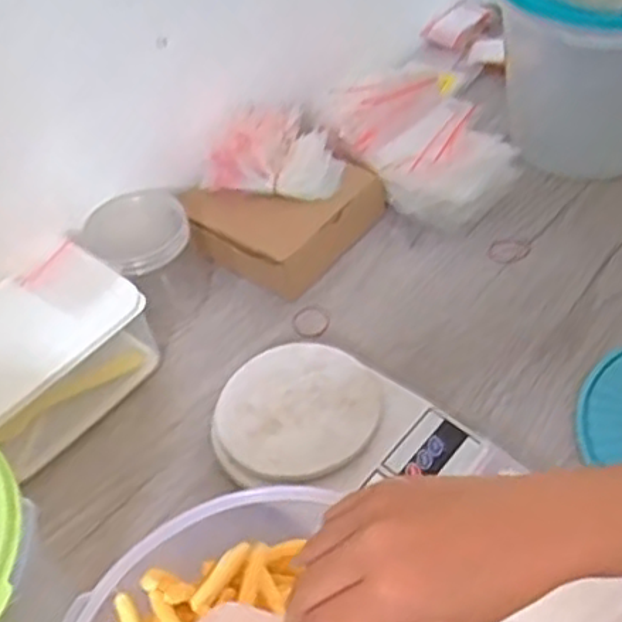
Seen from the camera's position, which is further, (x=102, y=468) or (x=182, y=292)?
(x=182, y=292)

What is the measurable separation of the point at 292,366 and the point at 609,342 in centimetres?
31.3

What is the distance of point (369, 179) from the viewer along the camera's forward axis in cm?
85.8

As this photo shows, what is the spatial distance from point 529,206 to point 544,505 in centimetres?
56.1

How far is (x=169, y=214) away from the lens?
0.804 m

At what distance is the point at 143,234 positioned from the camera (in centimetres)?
80.2

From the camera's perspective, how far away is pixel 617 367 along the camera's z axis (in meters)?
0.686

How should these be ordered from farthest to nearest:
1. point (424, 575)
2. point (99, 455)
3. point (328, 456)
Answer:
point (99, 455), point (328, 456), point (424, 575)

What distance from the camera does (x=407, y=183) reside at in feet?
2.730

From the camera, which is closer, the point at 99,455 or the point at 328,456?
the point at 328,456

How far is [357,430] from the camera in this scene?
0.655 meters

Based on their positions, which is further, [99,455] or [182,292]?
[182,292]

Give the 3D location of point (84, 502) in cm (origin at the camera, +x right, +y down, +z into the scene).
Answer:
(-18.9, 16.0, 68.5)

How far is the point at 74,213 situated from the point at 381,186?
30.9cm

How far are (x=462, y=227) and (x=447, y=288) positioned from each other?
7.1 centimetres

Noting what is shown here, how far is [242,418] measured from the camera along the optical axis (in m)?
0.684

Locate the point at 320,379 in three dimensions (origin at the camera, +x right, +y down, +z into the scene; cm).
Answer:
(0.9, 5.9, 69.7)

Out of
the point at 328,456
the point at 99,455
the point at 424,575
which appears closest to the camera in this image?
the point at 424,575

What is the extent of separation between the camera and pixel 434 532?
0.313 meters

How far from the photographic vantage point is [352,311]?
790 mm

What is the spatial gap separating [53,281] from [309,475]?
291mm

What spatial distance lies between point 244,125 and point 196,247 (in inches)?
5.20

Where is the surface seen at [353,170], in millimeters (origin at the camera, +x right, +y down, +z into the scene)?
(45, -146, 848)
